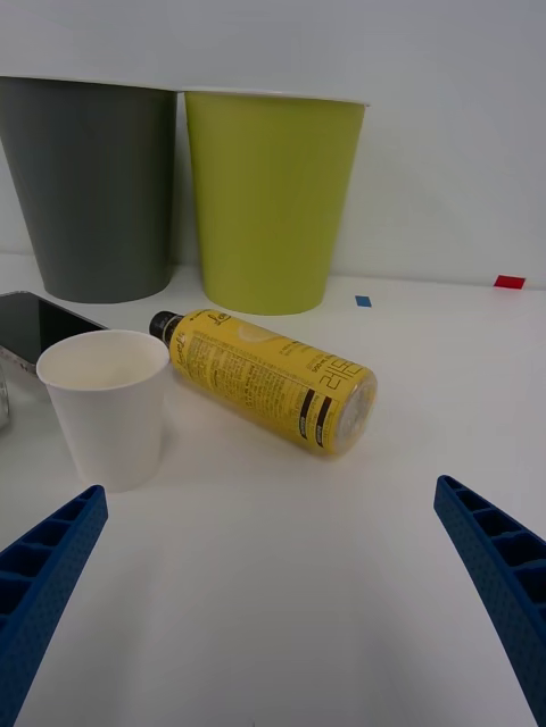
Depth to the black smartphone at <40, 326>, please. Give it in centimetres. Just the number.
38.9
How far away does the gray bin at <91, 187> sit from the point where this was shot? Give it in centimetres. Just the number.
45.8
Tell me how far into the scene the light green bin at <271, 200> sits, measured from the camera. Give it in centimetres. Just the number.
45.7
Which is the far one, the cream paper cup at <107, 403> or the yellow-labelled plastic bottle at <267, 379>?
yellow-labelled plastic bottle
